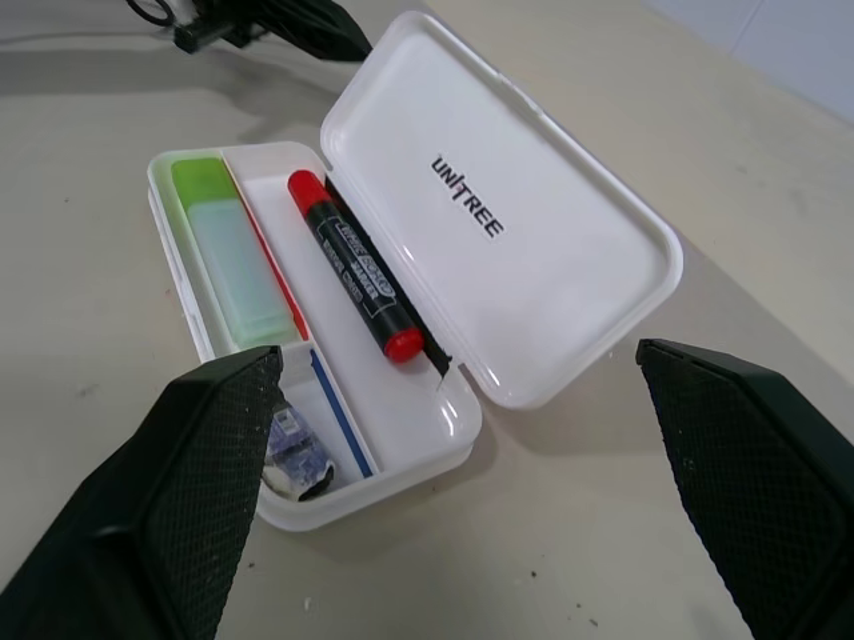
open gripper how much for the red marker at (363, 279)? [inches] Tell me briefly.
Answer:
Side to side, the width of the red marker at (363, 279) is about 0.7 inches.
